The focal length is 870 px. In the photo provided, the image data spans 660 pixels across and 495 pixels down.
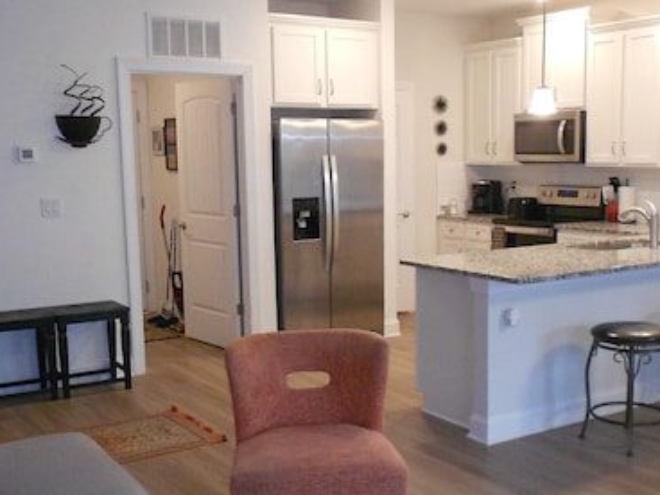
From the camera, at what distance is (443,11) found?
7669 mm

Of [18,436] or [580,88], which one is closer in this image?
[18,436]

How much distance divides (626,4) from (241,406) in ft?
16.8

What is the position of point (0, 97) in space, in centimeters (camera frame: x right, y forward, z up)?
(-195, 532, 89)

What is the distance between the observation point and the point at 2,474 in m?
2.95

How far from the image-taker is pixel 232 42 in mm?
6089

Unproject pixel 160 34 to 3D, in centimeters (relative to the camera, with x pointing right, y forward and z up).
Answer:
(-110, 580, 139)

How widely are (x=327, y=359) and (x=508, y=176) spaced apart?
5.01 meters

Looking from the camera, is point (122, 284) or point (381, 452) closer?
point (381, 452)

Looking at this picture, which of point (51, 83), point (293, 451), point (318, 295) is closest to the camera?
point (293, 451)

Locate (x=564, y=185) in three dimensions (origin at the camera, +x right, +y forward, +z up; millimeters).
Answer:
(2033, 7447, 537)

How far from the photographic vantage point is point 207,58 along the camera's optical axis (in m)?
6.00

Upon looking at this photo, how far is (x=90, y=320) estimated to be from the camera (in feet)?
17.6

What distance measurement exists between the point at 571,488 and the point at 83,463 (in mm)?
2033

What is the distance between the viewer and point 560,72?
694 cm

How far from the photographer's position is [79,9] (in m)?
5.52

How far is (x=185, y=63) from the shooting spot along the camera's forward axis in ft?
19.4

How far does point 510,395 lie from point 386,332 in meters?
2.72

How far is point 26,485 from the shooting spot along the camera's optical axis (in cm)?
284

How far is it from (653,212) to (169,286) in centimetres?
471

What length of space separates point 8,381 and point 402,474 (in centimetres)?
332

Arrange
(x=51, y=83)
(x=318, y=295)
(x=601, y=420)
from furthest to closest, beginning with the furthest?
(x=318, y=295), (x=51, y=83), (x=601, y=420)

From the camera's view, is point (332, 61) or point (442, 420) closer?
point (442, 420)
